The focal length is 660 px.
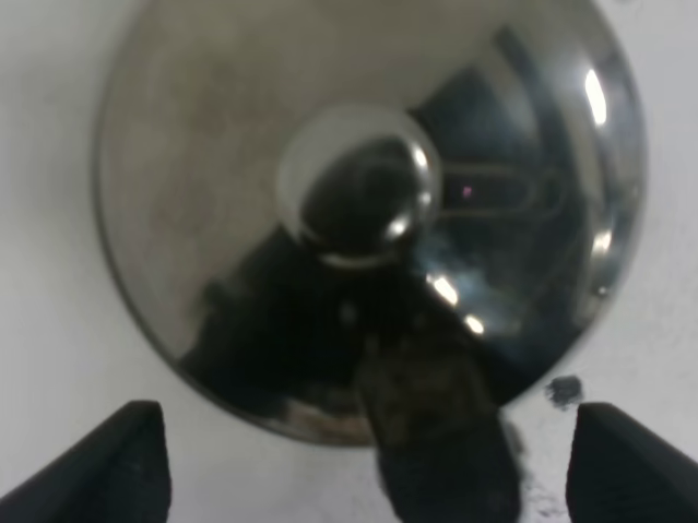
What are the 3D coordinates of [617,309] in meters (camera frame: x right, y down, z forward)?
(0.076, 0.014, 0.187)

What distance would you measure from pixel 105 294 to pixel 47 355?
0.090 feet

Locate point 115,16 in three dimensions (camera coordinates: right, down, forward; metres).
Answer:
(-0.067, -0.070, 0.192)

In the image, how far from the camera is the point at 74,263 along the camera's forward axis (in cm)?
20.2

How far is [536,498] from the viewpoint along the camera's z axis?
0.637ft

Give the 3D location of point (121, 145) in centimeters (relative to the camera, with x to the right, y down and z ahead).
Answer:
(-6.4, -3.3, 19.0)

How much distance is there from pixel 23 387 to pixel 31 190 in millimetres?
61

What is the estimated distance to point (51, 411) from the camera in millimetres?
208

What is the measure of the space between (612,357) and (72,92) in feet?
0.57

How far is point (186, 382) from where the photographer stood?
199mm

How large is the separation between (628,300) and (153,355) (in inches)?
5.49

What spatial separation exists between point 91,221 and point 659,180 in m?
0.16

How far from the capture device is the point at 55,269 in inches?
8.01

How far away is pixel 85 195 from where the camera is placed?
0.655ft

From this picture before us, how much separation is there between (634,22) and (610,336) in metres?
0.09

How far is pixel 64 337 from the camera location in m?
0.20

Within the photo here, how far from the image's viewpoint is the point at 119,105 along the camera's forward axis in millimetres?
191

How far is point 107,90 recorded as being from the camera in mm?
194
